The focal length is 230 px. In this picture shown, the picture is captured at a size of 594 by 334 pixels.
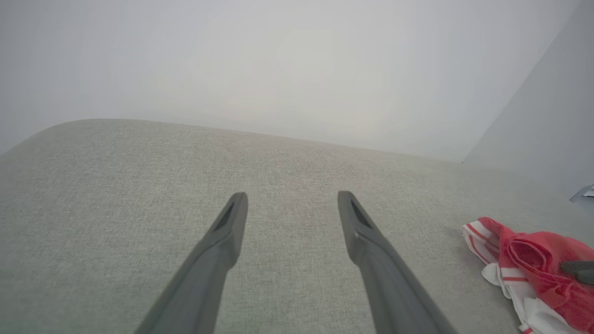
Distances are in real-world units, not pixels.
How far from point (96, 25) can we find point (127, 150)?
0.902 ft

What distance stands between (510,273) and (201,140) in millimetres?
374

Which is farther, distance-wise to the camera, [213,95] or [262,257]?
[213,95]

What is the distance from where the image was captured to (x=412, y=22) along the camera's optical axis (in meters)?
0.455

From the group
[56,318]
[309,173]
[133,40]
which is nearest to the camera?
[56,318]

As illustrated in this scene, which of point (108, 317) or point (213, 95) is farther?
point (213, 95)

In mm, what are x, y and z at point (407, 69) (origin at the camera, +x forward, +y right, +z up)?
(526, 262, 209)

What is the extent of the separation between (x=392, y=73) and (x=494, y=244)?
415 mm

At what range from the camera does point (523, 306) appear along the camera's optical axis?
185 millimetres

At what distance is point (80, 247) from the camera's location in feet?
0.556

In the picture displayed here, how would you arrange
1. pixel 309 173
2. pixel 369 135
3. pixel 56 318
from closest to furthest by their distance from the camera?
pixel 56 318 < pixel 309 173 < pixel 369 135

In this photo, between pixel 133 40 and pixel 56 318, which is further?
pixel 133 40

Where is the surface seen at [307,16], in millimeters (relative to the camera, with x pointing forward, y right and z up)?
(424, 24, 270)

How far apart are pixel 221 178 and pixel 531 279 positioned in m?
0.319

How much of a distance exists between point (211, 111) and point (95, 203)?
32.7cm

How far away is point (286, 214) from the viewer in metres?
0.225

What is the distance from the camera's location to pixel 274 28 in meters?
0.427

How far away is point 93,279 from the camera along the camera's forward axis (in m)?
0.154

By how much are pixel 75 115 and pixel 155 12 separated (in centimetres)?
27.2

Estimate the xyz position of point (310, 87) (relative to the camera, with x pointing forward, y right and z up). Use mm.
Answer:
(508, 34, 161)

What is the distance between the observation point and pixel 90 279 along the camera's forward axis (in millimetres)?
153

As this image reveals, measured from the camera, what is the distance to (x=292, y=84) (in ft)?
1.629

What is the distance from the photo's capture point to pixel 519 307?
184mm
